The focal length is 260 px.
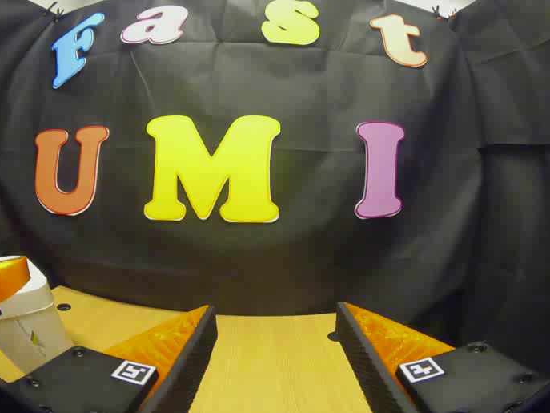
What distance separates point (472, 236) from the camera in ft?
2.215

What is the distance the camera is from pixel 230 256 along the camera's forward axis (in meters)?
0.694

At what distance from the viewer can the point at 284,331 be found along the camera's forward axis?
0.666m

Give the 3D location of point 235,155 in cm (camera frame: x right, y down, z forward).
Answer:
(-10.3, -14.9, 66.0)

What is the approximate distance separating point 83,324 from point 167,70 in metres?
0.907

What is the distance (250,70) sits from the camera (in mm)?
662

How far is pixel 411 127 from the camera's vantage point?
2.189ft

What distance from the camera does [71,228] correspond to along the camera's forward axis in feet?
2.111

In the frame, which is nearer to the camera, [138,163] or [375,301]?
[138,163]

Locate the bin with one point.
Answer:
[24, 327]

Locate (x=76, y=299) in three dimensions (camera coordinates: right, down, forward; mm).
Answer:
(-687, 378, 644)

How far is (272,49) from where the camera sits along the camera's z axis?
0.661 metres

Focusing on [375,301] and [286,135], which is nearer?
[286,135]

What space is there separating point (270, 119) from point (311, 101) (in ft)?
0.443

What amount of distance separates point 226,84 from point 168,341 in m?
0.732

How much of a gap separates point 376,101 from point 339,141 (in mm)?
192

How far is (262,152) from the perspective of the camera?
665mm
